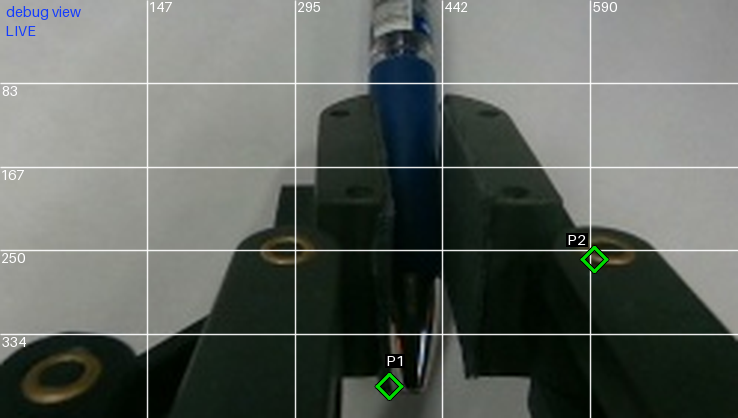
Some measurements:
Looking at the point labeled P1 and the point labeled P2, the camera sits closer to the point labeled P2.
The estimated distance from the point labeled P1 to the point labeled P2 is 0.04 m.
